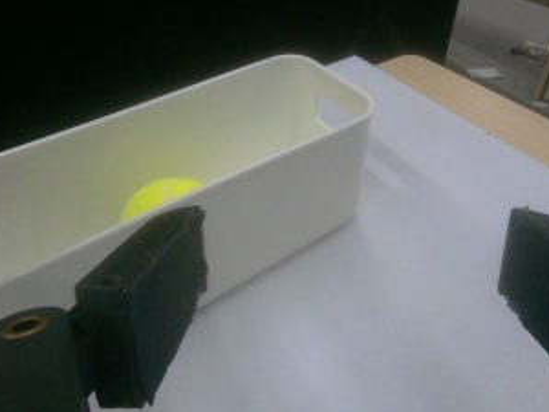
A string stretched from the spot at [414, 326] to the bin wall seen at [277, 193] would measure 11.5 cm.
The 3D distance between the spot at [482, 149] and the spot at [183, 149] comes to 25.6 cm.
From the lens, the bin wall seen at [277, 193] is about 22.2 cm away.
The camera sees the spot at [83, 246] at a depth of 17.7 cm.
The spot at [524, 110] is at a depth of 41.1 cm.
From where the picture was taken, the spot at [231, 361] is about 23.2 cm away.
